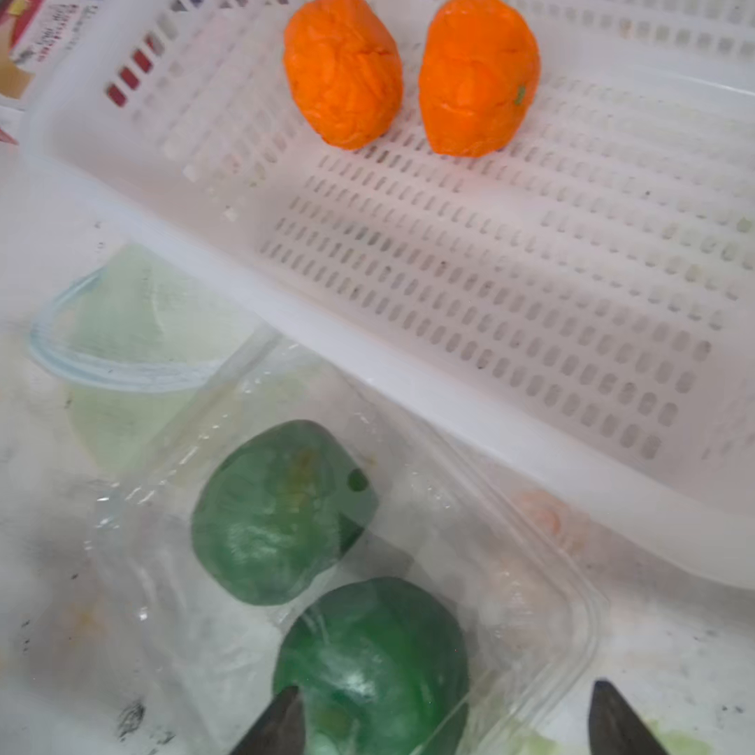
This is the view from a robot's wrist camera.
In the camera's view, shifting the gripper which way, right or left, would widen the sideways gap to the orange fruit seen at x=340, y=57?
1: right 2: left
1
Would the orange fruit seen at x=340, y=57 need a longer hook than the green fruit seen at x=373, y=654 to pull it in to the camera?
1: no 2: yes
2
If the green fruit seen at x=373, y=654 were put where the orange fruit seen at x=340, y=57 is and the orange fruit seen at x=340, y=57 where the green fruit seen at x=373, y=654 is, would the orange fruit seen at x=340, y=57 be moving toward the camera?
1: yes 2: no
1
